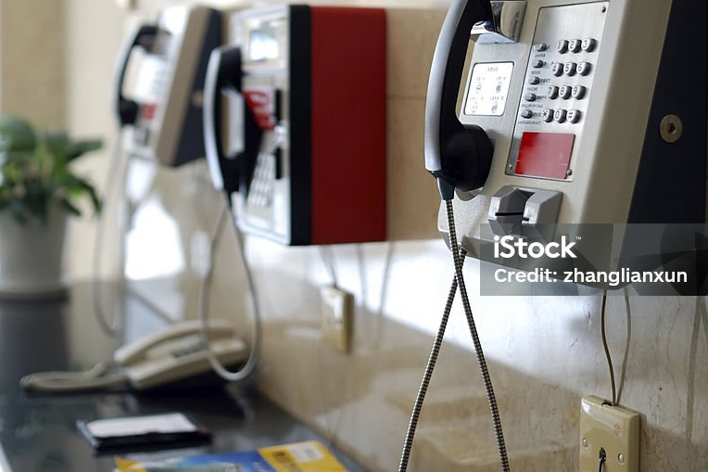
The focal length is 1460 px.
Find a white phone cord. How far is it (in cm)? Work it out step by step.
Pixel: (205, 305)
Edges: (226, 197), (235, 381)
Span in pixels = sqrt((235 - 226)^2 + (381 - 197)^2) = 184 px
Actual span ≈ 25.4 cm
Depth = focal length * actual span / span in pixels = 1460 * 25.4 / 184 = 201.5 cm
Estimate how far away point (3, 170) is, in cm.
268.8
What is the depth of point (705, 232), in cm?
132.9
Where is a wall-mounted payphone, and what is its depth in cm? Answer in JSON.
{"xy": [575, 83], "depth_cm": 131.7}
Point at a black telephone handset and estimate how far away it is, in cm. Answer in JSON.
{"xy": [447, 69], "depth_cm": 136.7}
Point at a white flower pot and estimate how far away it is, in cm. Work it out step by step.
Pixel: (29, 259)
Edges: (24, 299), (32, 223)
Span in pixels = sqrt((32 - 24)^2 + (299 - 223)^2) = 76 px
Actual span ≈ 14.0 cm
Depth = focal length * actual span / span in pixels = 1460 * 14.0 / 76 = 268.9 cm
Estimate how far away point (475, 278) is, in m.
1.569
